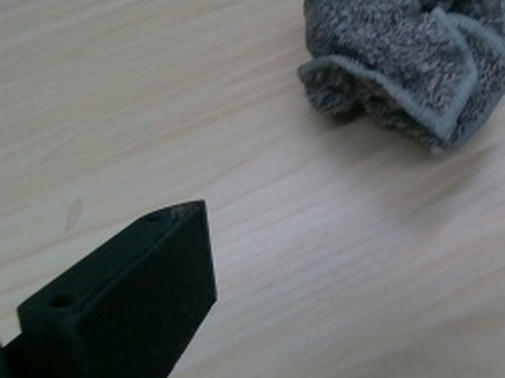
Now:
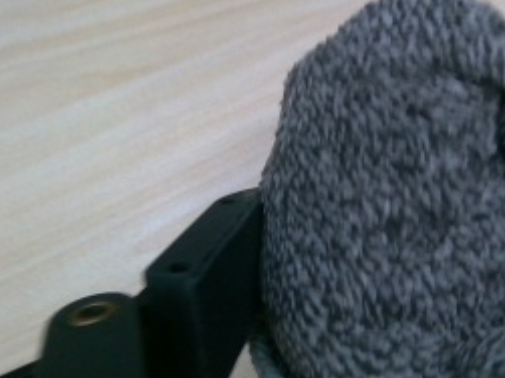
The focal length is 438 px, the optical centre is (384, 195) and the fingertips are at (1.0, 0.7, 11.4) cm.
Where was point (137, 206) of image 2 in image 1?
[230, 64]
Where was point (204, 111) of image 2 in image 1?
[265, 21]
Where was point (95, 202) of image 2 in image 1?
[206, 62]
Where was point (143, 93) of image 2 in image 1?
[230, 14]
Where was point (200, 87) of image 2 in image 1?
[263, 10]
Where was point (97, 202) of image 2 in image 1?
[207, 62]
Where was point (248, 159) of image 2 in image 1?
[292, 41]
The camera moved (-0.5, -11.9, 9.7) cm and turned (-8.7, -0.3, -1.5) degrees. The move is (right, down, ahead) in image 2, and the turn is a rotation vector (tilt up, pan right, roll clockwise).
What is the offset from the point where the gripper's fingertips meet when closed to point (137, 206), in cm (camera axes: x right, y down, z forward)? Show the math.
Match in image 1: (230, 64)
Lens distortion: small
Corrected for the turn = (230, 64) rotated by (8.7, 0.3, 1.5) degrees = (228, -17)
Parallax in y = -17 − 206 = -223 px
Pixels from centre = -17 − 195 = -212 px
Depth = (focal length × move down − pixels from centre × move ahead) / parallax = (438 × (-11.9) − (-212) × 9.7) / (-223) = (-5212.2 − (-2056.4)) / (-223) = -3155.8 / (-223) = 14.2 cm
Right of the camera = (x − centre x) × depth / focal length = (137 − 384) × 14.2 / 438 = -8.0 cm
Down from the camera = (y − centre y) × depth / focal length = (206 − 195) × 14.2 / 438 = 0.4 cm
From the fingertips = (right, down, depth) − fingertips = (-8.0, 0.4, 14.2) − (1.0, 0.7, 11.4) = (-9.0, -0.3, 2.8) cm
Between the fingers? no
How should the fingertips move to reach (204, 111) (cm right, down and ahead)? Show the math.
Match in image 1: (265, 21)
Lens distortion: small
Corrected for the turn = (265, 21) rotated by (8.7, 0.3, 1.5) degrees = (264, -65)
Parallax in y = -65 − 111 = -176 px
Pixels from centre = -65 − 195 = -260 px
Depth = (focal length × move down − pixels from centre × move ahead) / parallax = (438 × (-11.9) − (-260) × 9.7) / (-176) = (-5212.2 − (-2522)) / (-176) = -2690.2 / (-176) = 15.3 cm
Right of the camera = (x − centre x) × depth / focal length = (204 − 384) × 15.3 / 438 = -6.3 cm
Down from the camera = (y − centre y) × depth / focal length = (111 − 195) × 15.3 / 438 = -2.9 cm
From the fingertips = (right, down, depth) − fingertips = (-6.3, -2.9, 15.3) − (1.0, 0.7, 11.4) = (-7.3, -3.6, 3.9) cm
Between the fingers? no
